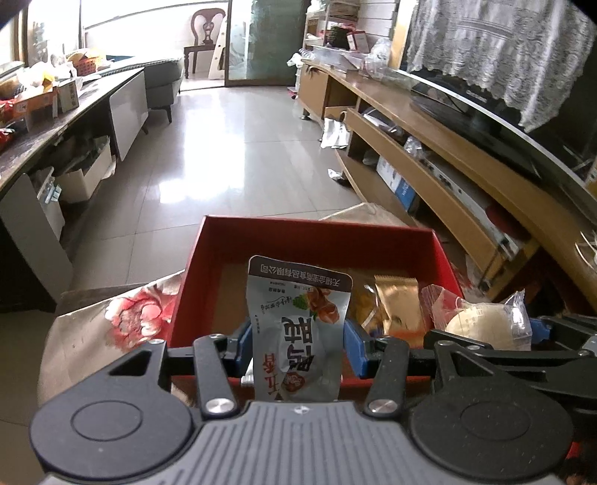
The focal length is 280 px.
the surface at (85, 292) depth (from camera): 30.5 cm
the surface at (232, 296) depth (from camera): 30.7 cm
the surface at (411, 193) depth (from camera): 68.9 cm
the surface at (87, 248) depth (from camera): 66.8 cm
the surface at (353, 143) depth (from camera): 89.3 cm
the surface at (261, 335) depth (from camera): 13.5 cm
